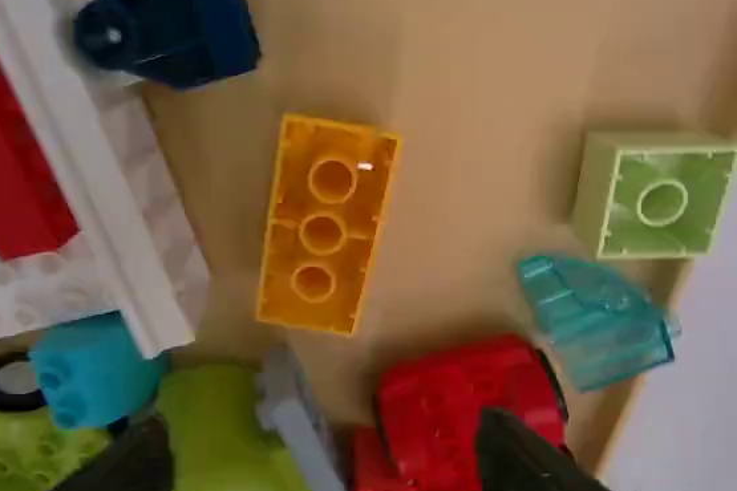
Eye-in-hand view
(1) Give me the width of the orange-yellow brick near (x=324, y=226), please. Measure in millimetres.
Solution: 32 millimetres
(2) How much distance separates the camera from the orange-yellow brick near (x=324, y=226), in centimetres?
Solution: 15.2 centimetres
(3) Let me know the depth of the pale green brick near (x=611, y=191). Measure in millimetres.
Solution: 140 millimetres
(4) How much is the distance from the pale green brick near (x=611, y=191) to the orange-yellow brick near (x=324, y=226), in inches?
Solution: 3.1 inches
